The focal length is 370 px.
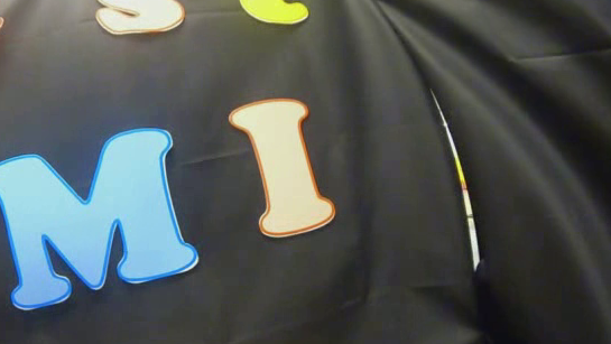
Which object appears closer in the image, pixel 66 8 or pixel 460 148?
pixel 66 8

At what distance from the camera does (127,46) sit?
63.2 cm

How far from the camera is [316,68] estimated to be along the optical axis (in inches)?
32.33

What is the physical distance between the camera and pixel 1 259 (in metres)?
0.43

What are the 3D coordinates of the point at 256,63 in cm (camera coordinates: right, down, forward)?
(-8.8, -27.3, 75.7)

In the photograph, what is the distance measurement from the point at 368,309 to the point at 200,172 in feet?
1.55

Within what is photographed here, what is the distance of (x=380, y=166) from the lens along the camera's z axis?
0.80 m

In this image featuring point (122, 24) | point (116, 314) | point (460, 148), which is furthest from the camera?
point (460, 148)

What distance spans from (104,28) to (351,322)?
867 millimetres

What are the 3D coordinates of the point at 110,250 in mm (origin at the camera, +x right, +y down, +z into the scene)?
(-334, 145, 538)

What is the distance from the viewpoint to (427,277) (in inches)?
29.72

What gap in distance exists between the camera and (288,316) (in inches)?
25.32

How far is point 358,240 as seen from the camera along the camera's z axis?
0.75m

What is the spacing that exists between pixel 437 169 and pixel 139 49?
696 millimetres

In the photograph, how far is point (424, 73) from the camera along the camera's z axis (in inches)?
33.99

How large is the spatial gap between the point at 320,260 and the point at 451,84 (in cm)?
57.3

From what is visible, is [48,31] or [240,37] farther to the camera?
[240,37]

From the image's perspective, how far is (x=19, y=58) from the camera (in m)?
0.52

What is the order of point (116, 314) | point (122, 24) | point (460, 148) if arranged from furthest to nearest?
point (460, 148) > point (122, 24) > point (116, 314)

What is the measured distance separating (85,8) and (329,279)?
0.84 m

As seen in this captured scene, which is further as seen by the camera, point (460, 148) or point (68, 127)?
point (460, 148)

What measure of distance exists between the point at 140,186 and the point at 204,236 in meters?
0.16

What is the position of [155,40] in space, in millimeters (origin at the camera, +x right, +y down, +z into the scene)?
(-275, -328, 664)
